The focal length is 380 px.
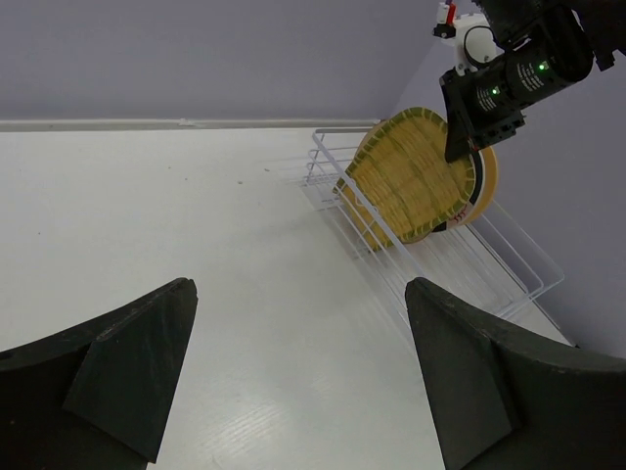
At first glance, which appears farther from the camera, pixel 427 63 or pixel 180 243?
pixel 427 63

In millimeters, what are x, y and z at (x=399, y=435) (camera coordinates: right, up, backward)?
(103, -239, -468)

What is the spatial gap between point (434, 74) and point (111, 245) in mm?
796

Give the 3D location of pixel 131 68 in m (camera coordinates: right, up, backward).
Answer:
(-0.283, 0.265, -0.583)

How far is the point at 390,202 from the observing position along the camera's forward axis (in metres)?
0.590

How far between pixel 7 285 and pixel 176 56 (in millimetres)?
412

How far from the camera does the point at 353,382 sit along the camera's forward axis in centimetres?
48.8

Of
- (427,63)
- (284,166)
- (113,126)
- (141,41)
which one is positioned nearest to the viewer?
(141,41)

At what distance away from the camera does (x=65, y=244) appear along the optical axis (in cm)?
44.8

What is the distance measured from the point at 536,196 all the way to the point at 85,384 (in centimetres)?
86.5

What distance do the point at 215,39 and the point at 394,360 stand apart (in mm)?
571

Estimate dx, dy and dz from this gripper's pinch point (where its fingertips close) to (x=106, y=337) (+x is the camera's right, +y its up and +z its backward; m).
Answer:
(-0.043, -0.006, 0.061)

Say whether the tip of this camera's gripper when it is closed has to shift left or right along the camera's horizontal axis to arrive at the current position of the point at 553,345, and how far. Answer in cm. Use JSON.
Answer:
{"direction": "right", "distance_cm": 5.6}

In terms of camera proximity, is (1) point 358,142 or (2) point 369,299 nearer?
(2) point 369,299

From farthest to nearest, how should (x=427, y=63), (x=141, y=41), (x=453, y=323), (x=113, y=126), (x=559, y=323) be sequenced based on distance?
(x=427, y=63), (x=559, y=323), (x=113, y=126), (x=141, y=41), (x=453, y=323)

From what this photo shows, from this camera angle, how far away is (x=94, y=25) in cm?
51.3

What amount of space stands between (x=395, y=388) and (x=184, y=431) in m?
0.271

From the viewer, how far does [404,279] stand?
650mm

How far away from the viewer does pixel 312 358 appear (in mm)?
486

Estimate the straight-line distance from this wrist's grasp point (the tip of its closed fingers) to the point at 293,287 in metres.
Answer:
0.401

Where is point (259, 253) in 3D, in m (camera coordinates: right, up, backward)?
(-0.082, -0.018, -0.561)

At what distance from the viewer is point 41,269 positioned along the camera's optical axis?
419 mm

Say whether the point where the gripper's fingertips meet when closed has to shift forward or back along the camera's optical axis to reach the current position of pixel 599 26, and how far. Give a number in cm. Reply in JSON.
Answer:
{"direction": "forward", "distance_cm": 15.9}

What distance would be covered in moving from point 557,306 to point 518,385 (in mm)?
860

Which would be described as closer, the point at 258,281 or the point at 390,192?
the point at 258,281

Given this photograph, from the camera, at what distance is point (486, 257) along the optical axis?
0.798 metres

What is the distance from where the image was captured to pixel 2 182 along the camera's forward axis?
46.7 centimetres
